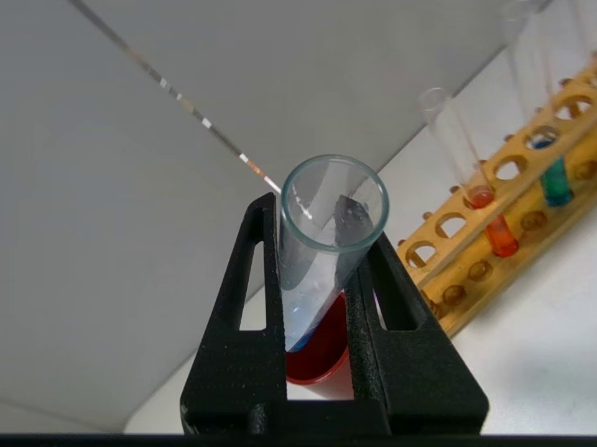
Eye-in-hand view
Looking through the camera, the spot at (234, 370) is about 7.5 centimeters away.
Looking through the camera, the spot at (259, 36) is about 38.6 centimeters away.
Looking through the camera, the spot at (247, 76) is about 40.0 centimeters away.
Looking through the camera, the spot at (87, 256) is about 42.2 centimeters away.
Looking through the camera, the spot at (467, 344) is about 33.7 centimeters away.
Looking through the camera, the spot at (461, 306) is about 34.4 centimeters away.
